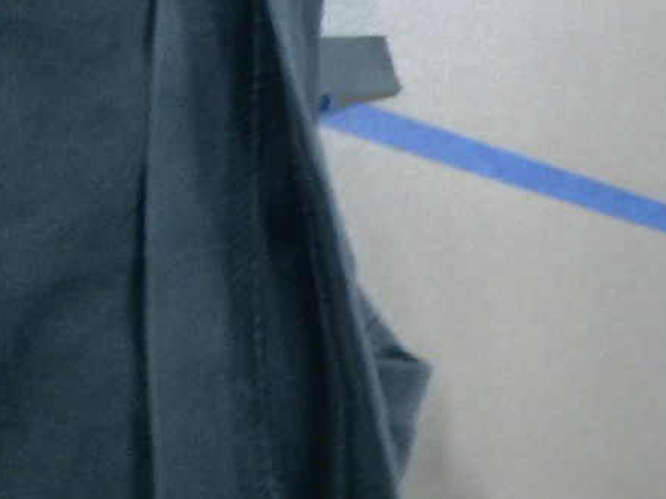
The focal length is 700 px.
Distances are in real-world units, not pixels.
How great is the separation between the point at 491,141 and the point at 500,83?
2.0cm

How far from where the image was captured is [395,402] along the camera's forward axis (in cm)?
17.0

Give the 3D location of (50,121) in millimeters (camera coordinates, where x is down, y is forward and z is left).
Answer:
(-26, 149, 58)

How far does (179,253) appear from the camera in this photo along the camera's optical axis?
15.2 centimetres

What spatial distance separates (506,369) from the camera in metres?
0.188

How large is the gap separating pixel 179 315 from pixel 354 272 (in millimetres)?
47

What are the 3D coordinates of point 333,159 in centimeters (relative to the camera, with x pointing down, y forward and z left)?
(-2.3, 18.1, 0.0)

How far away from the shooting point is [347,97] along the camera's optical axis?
18.6cm

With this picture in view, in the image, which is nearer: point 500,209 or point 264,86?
point 264,86

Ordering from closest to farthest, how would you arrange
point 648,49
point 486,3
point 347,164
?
1. point 347,164
2. point 486,3
3. point 648,49

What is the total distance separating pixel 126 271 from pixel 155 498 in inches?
1.83

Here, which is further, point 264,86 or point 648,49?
point 648,49

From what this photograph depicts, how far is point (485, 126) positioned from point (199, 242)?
0.312 feet

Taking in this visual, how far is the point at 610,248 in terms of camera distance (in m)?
0.213

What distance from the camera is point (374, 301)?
17.7 cm

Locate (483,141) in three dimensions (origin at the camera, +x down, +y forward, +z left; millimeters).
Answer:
(-31, 202, -44)

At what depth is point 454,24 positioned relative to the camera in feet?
0.681

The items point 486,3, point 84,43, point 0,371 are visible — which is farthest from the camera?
point 486,3

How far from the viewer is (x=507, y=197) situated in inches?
7.93

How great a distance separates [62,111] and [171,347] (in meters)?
0.054

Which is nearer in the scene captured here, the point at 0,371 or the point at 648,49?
the point at 0,371

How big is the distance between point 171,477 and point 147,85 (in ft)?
0.277

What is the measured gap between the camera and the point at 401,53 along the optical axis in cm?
19.7
